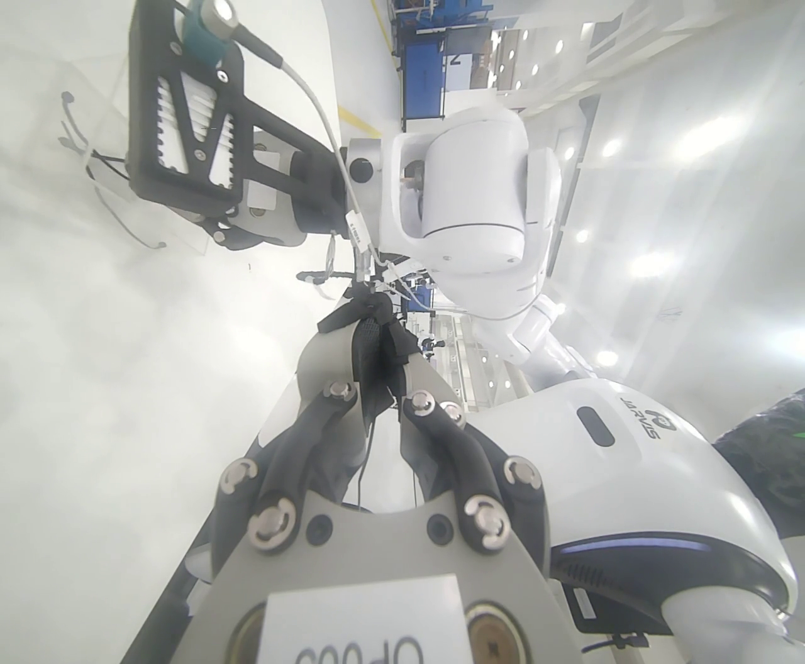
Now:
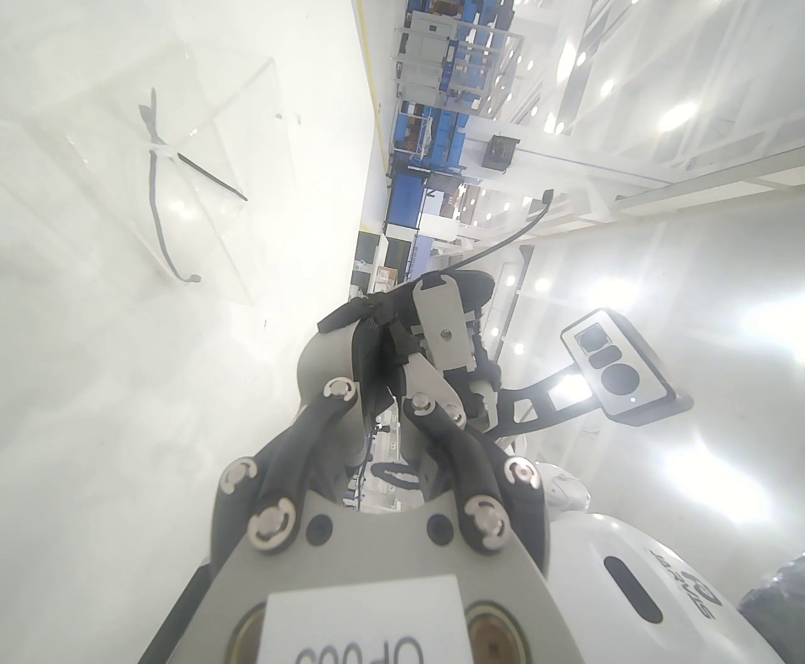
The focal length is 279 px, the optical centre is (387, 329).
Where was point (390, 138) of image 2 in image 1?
[387, 0]
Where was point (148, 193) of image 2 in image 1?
[97, 194]
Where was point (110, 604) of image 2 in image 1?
[194, 443]
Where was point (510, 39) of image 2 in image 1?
out of view
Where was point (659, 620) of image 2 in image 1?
[611, 447]
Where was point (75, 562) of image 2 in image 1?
[159, 418]
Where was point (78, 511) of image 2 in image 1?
[147, 392]
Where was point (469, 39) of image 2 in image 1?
out of view
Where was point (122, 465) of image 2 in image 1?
[164, 369]
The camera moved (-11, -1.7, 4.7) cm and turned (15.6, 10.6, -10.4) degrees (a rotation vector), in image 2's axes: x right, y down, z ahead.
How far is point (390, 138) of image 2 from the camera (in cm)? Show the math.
In image 1: (387, 0)
Lens distortion: small
Corrected for the turn = (387, 0) rotated by (-15.6, -10.6, 10.4) degrees = (381, 140)
Shift in x = 381 - 390 = -9 px, too small to triangulate
Depth by eye ≈ 502.1 cm
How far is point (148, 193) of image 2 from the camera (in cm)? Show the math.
In image 1: (97, 194)
Lens distortion: small
Corrected for the turn = (97, 194) rotated by (-15.6, -10.6, 10.4) degrees = (43, 202)
Shift in x = 43 - 148 = -105 px
Pixels from centre = 43 - 387 = -344 px
Depth = (focal length × move right - pixels from centre × move ahead) / shift = (279 × (-11) - (-344) × 4.7) / (-105) = (-3069 - (-1616.8)) / (-105) = -1452.2 / (-105) = 13.8 cm
